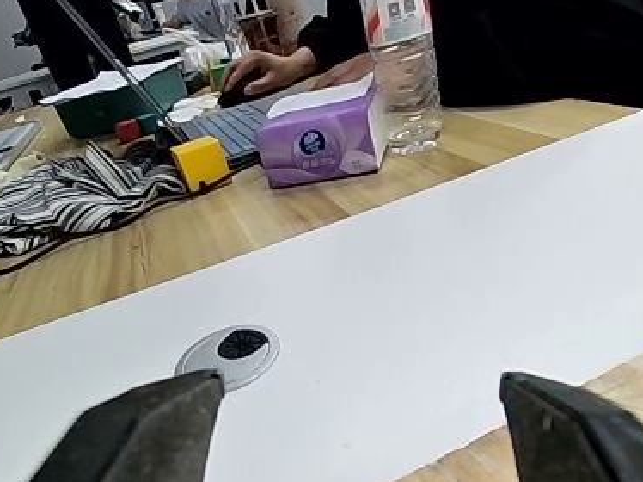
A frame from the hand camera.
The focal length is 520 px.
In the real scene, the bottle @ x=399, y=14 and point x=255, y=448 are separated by 44.4 cm, point to point.
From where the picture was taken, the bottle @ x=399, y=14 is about 53.0 cm away.
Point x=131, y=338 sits 32.7 cm from the camera.
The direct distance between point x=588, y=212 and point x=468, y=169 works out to 16.6 cm.
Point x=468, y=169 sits 48.9 cm from the camera.
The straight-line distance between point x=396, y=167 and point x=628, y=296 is 31.3 cm.
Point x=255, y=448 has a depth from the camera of 21.7 cm.
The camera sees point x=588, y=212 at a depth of 33.4 cm.
